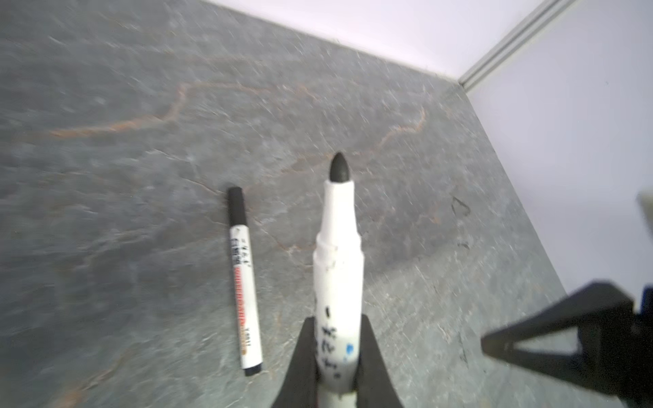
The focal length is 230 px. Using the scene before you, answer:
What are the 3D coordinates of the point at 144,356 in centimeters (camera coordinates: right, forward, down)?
(-12.1, 14.9, 9.4)

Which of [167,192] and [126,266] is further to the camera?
[167,192]

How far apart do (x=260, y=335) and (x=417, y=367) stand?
16.8cm

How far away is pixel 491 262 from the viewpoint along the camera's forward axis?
0.367 meters

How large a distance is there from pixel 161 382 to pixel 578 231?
2.188 feet

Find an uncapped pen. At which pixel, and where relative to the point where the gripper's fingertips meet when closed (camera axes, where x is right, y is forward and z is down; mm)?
(337,269), offset (2, -37, -35)

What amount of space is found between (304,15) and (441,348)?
0.459 meters

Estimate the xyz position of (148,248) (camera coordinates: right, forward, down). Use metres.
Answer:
(-0.135, 0.169, 0.033)

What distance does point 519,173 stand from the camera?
0.519m

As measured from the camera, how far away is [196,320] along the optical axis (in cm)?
16.8

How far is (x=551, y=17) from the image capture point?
19.16 inches

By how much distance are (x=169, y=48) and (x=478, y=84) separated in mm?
680

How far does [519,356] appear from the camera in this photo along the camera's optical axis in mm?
146

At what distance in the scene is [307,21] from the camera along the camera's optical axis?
0.354 metres

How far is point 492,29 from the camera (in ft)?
1.675

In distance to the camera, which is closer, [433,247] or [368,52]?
[433,247]

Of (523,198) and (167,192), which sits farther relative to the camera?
(523,198)

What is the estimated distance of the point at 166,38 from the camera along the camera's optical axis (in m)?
0.240
